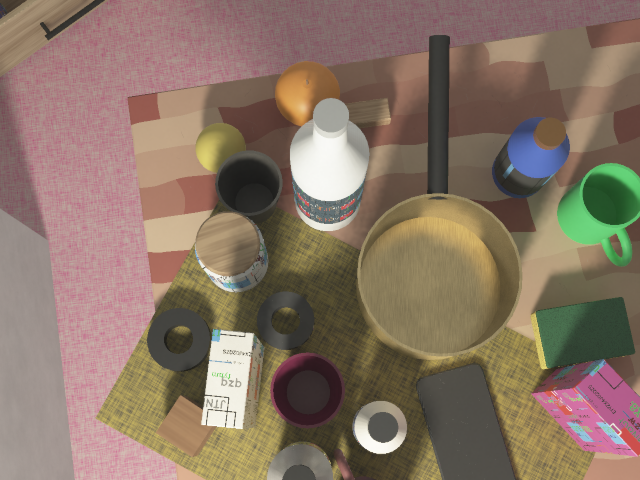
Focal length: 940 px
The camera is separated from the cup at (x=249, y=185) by 1079 millimetres.
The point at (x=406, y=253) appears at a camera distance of 1064 millimetres.
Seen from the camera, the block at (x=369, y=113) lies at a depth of 1077 millimetres.
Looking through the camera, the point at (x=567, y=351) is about 1015 millimetres away.
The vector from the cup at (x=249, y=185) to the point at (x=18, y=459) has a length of 635 millimetres.
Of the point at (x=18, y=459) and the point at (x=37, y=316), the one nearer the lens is the point at (x=18, y=459).
